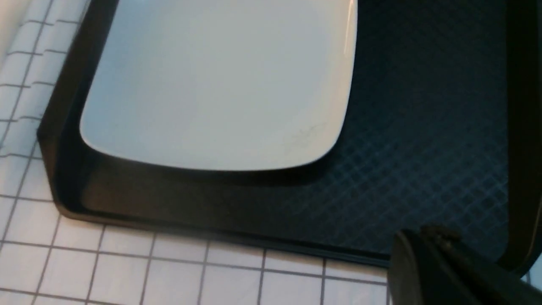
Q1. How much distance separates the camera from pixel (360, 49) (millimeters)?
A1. Pixel (360, 49) is at a depth of 373 mm.

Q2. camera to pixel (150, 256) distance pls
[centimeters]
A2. Pixel (150, 256) appears at a camera distance of 33.1 cm.

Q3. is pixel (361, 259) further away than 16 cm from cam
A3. yes

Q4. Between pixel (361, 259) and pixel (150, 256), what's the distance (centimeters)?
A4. A string stretched from pixel (361, 259) to pixel (150, 256) would measure 17.8 cm.

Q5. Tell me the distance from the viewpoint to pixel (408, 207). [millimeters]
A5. Relative to the camera, pixel (408, 207) sits at a depth of 316 mm.

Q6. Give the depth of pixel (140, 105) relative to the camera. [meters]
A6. The distance from the camera to pixel (140, 105) is 0.383 m.

